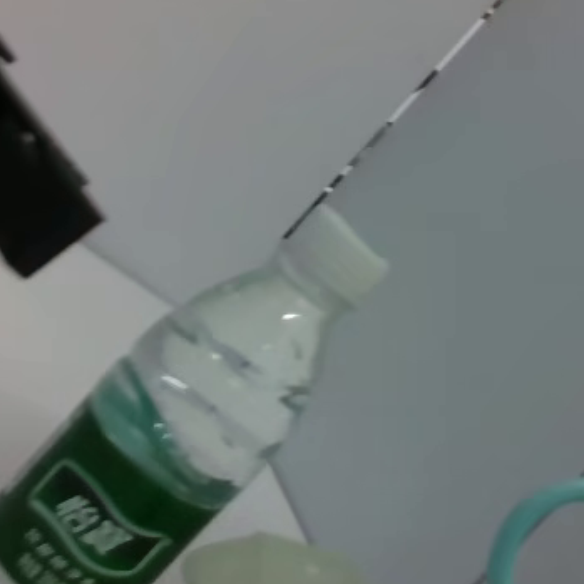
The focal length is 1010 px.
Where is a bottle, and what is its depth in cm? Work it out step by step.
Location: (181, 424)
Endpoints: (101, 382), (228, 501)
Size in pixels = √((228 - 101)² + (501 - 382)²) = 174 px
Real size ≈ 5.5 cm
Distance from the camera = focal length · real size / size in pixels = 1010 · 5.5 / 174 = 31.9 cm
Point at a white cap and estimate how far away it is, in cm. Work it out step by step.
Location: (323, 248)
Endpoints: (301, 224), (367, 291)
Size in pixels = √((367 - 301)² + (291 - 224)²) = 94 px
Real size ≈ 3.0 cm
Distance from the camera = focal length · real size / size in pixels = 1010 · 3.0 / 94 = 32.2 cm
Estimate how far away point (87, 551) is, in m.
0.309
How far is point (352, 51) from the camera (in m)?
0.793
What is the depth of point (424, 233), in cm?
72.0
